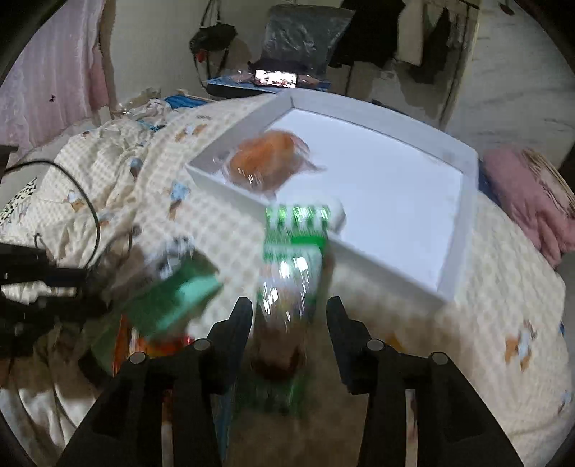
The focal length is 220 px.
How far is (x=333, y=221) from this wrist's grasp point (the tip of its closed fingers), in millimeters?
74

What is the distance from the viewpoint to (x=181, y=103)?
71.2cm

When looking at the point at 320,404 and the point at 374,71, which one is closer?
the point at 320,404

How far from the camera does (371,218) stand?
0.602 feet

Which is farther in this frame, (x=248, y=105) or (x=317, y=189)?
(x=248, y=105)

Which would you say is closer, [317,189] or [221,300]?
[221,300]

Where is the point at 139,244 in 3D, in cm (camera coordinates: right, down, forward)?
(-16.1, -0.2, 19.9)

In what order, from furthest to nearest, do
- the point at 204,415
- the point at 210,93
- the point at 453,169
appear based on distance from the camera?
the point at 210,93
the point at 453,169
the point at 204,415

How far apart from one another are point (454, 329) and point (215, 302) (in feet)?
0.607

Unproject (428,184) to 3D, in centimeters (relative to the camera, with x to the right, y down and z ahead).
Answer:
(14.5, -6.4, 19.4)

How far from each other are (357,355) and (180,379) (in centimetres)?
6.2

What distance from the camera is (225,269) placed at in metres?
0.182

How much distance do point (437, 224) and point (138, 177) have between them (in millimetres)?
432

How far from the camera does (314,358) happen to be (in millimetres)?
122

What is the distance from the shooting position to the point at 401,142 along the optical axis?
0.754 feet

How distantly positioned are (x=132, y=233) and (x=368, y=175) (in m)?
0.267

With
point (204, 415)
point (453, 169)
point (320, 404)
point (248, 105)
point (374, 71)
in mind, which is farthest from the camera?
point (374, 71)

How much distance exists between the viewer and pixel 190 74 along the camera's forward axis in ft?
3.526

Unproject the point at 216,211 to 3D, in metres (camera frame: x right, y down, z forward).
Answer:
(-0.072, -0.034, 0.208)

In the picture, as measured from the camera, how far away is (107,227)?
0.216m

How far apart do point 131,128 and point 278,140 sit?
20.97 inches

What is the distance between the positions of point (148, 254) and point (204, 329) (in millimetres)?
98

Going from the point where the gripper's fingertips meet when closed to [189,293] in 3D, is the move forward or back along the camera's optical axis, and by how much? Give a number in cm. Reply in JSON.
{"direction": "forward", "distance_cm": 3.2}

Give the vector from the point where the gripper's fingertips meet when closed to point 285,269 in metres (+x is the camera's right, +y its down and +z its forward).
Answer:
(-0.003, -0.023, 0.000)

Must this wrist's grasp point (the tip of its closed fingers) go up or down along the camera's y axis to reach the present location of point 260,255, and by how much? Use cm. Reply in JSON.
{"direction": "up", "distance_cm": 2.9}

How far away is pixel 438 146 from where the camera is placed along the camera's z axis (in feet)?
0.652

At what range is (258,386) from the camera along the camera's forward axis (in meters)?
0.113
